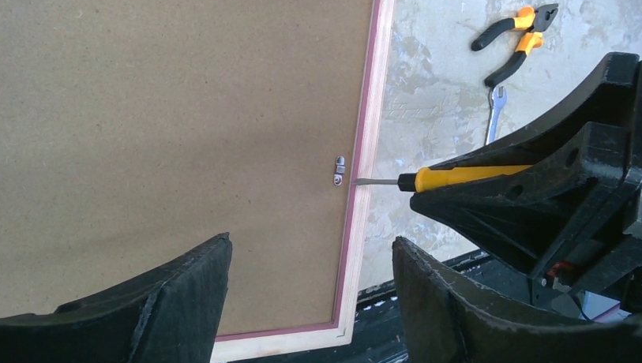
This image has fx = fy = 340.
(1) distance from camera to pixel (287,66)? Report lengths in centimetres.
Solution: 24.0 cm
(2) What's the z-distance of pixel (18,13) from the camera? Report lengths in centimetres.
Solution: 17.6 cm
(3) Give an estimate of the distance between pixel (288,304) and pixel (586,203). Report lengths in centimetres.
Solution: 19.9 cm
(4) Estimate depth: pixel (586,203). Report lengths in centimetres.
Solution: 12.1 cm
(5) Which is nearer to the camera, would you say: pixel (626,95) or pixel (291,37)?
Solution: pixel (626,95)
